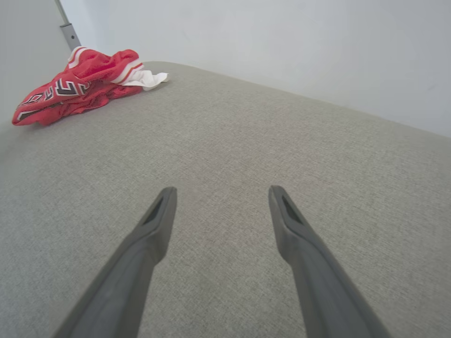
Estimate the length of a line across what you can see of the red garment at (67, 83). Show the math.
Actual span ≈ 18.9 cm
Endpoints: (25, 98), (139, 60)
Span in the image = sqrt((139 - 25)^2 + (98 - 60)^2) = 120 px
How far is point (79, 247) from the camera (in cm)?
19.6
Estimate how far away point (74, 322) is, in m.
0.053
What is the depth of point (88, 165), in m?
0.264
